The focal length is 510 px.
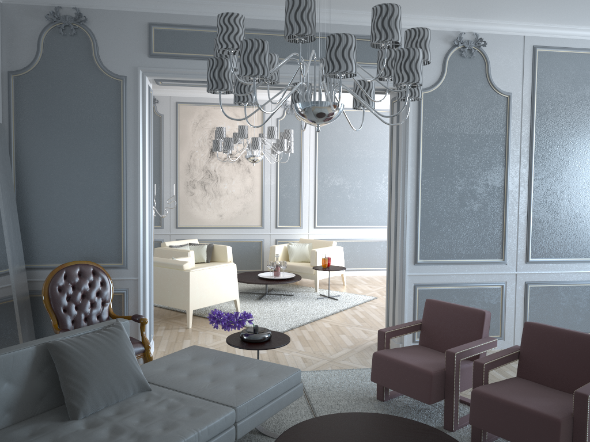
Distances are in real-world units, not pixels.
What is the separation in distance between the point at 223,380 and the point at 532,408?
150 centimetres

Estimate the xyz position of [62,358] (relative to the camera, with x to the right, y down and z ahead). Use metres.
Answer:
(-1.01, 0.64, 2.22)

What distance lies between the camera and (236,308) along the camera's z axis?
216 inches

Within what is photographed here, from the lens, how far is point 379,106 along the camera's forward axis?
310 inches

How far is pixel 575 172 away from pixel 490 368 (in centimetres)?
248

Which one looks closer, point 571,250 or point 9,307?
point 9,307

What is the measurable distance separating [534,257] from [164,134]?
5181 mm

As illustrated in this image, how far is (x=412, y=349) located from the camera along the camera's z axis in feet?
10.7

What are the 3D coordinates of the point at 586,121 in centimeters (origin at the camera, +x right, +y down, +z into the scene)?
(251, -78, 440)

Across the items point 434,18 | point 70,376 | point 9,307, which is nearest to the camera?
point 70,376

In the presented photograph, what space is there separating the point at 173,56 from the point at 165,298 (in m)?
2.45

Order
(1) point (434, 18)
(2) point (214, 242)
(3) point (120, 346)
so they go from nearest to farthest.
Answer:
(3) point (120, 346)
(1) point (434, 18)
(2) point (214, 242)

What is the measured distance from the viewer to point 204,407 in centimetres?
231

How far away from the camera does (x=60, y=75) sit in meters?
3.73

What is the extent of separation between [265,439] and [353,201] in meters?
5.40

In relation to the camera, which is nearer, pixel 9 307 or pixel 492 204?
pixel 9 307

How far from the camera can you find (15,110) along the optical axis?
12.1 feet

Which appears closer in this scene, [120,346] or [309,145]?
[120,346]

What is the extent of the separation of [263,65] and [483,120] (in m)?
2.88

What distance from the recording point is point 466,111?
4227 mm

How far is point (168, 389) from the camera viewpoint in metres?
2.51

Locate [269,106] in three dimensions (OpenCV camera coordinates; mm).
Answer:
(-381, -1577, 7599)

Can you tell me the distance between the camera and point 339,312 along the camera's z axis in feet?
18.4
